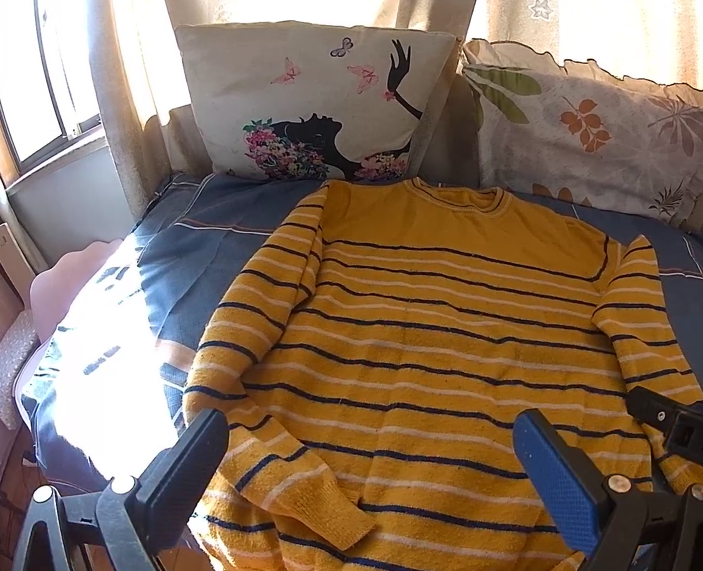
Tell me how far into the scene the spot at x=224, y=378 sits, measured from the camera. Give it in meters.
0.237 m
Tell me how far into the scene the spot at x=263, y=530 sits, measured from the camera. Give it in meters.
0.179 m
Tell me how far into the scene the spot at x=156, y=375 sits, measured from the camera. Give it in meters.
0.291 m
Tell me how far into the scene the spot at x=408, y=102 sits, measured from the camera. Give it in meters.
0.402 m
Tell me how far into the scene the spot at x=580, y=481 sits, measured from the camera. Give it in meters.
0.058 m
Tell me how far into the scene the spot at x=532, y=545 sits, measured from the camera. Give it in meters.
0.145 m
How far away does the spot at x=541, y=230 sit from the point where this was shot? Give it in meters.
0.388 m
